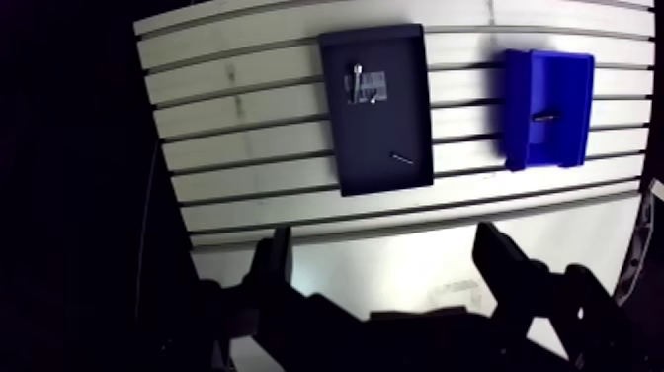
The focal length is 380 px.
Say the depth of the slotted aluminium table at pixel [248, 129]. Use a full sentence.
The slotted aluminium table at pixel [248, 129] sits 49.6 centimeters from the camera.
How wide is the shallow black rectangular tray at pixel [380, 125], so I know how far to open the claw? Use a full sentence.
The shallow black rectangular tray at pixel [380, 125] is approximately 12.8 centimeters in width.
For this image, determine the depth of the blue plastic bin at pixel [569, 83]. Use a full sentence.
The range from the camera to the blue plastic bin at pixel [569, 83] is 41.9 centimeters.
